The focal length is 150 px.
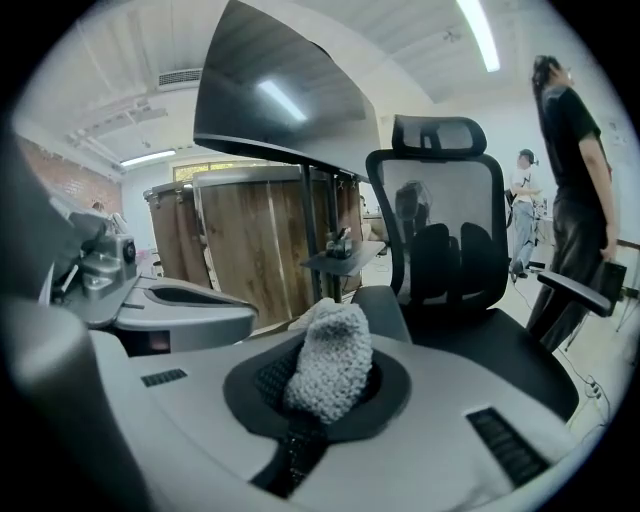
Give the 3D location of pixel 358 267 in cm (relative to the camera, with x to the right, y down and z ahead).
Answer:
(13.6, 4.6, 53.3)

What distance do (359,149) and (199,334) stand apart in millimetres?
950

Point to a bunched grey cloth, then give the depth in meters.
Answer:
(329, 365), 0.073 meters

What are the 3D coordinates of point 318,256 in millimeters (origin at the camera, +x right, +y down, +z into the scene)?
(-10, 8, 677)

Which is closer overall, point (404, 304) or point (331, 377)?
point (331, 377)

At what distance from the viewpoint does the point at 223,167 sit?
23.80 inches

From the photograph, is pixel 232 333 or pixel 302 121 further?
pixel 302 121

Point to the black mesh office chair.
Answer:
[440, 250]

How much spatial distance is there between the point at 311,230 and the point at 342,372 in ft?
2.155

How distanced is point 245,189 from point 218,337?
768 mm

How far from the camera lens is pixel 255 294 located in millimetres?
772

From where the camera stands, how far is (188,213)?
0.592m

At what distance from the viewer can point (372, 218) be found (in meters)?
2.694

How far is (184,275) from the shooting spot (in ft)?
2.091

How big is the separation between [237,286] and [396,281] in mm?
735

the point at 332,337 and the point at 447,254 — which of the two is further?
the point at 447,254

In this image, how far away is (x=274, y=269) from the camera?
31.56 inches

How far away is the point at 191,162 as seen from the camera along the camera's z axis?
2.044m

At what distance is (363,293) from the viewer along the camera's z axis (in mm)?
265
